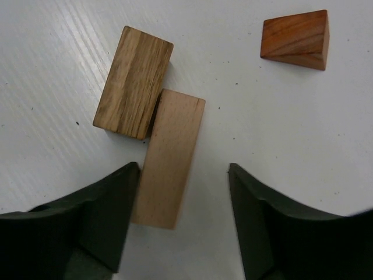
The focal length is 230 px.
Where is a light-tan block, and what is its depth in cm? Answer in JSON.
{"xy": [169, 152], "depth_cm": 14.9}
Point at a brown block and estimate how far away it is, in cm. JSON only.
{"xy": [133, 82], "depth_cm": 12.9}
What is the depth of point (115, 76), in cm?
12.7
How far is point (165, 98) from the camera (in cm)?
14.7
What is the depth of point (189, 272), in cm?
16.9
